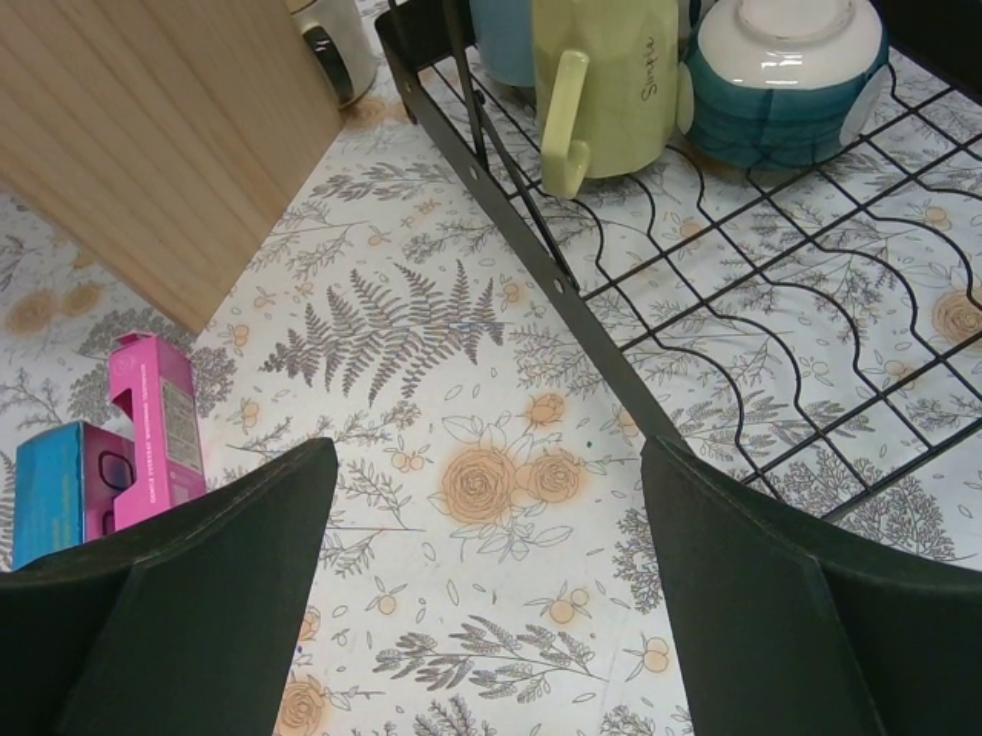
Q1. Quick one, camera's view: which side of the cream mug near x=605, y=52 is farther from the gripper, left or right?
A1. right

Q2. Is the gripper's right side, from the camera's view, the side facing the cream mug?
A2. yes

Q3. If the robot kept only the right half of the image, would the teal carton near x=77, y=466 still be visible?
A3. no

